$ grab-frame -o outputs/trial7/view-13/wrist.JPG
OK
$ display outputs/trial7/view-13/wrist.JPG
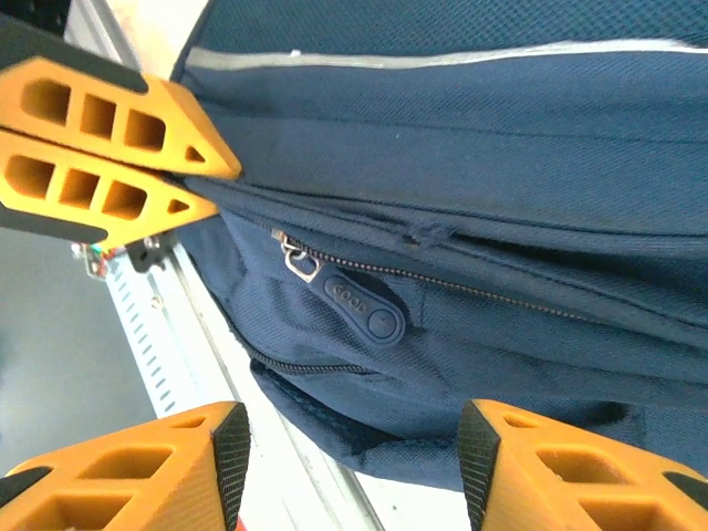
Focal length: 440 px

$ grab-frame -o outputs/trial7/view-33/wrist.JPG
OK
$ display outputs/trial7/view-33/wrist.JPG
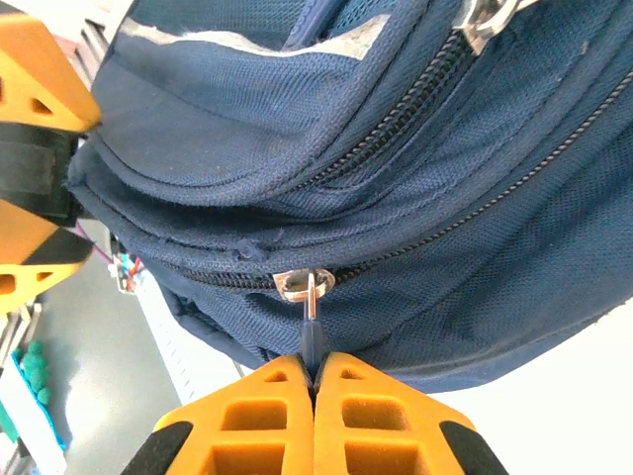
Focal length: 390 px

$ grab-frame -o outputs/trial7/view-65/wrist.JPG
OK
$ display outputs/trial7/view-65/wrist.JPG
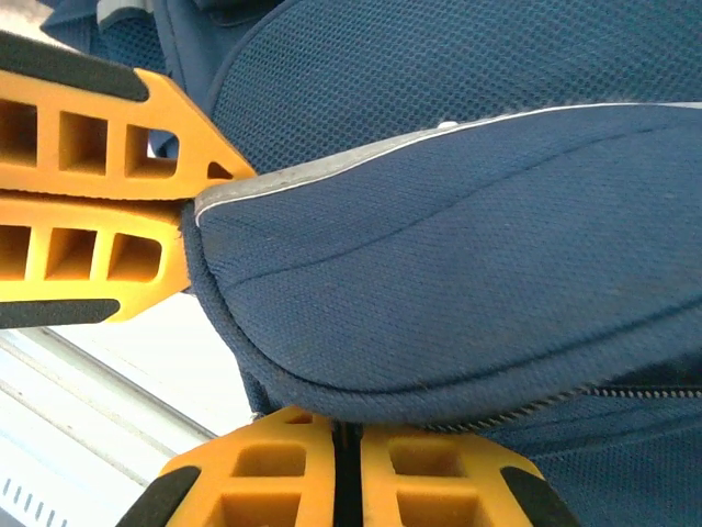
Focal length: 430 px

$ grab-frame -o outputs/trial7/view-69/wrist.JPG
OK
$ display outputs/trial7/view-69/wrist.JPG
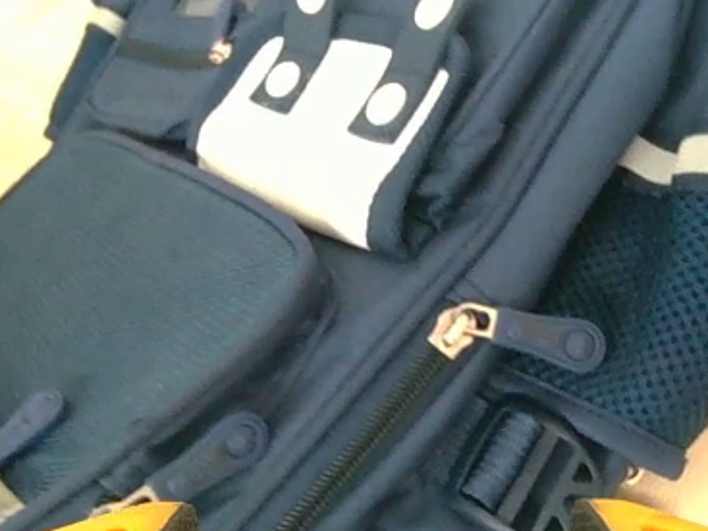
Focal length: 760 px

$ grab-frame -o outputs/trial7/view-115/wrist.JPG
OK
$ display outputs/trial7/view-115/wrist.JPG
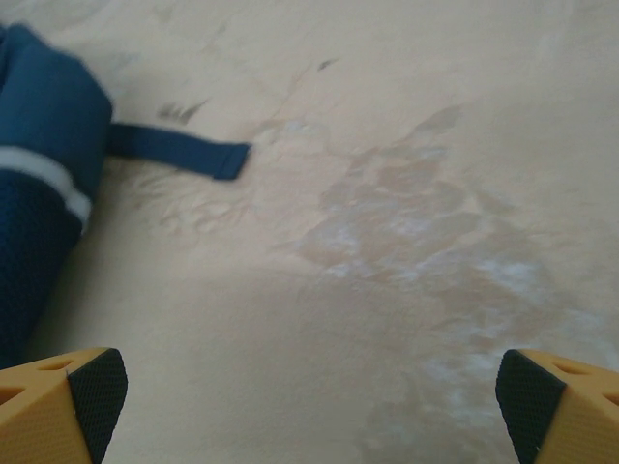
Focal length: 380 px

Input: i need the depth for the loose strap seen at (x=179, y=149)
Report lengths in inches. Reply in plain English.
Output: Maybe 8.9 in.
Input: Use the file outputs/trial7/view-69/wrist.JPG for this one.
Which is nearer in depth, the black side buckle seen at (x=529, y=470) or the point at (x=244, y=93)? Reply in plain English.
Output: The black side buckle seen at (x=529, y=470), it seems.
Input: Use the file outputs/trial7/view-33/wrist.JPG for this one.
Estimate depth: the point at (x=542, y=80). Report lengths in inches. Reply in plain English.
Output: Estimated at 3.9 in.
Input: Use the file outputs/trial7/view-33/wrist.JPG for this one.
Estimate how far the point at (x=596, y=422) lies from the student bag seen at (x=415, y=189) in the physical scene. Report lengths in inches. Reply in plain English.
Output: Roughly 5.5 in.
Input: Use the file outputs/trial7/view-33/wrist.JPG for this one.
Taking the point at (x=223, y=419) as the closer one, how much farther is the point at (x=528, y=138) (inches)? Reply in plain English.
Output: The point at (x=528, y=138) sits 1.4 in further back.
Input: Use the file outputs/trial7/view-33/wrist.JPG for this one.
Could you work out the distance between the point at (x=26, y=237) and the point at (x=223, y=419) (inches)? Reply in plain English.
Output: Straight line: 5.4 in.
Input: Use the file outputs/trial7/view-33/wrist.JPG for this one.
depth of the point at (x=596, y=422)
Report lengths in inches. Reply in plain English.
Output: 6.3 in, roughly.
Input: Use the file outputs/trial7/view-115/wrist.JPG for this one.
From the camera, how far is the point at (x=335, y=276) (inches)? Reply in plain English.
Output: Depth: 6.6 in.
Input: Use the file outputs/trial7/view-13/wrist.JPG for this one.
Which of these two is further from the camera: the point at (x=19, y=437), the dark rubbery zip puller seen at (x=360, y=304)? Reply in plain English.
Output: I'd go with the point at (x=19, y=437).
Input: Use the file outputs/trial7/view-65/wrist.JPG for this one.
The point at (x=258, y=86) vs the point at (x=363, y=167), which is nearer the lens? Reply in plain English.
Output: That's the point at (x=363, y=167).
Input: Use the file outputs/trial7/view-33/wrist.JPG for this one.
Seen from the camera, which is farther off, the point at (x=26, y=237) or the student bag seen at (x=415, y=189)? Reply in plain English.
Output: The farther one is the point at (x=26, y=237).
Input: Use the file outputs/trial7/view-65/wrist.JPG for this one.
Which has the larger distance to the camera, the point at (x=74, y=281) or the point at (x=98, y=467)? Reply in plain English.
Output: My answer is the point at (x=98, y=467).
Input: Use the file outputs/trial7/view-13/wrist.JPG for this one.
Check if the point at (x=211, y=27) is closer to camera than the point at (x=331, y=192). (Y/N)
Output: N
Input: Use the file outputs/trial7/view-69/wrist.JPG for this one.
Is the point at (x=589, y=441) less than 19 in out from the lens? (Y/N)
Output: Y
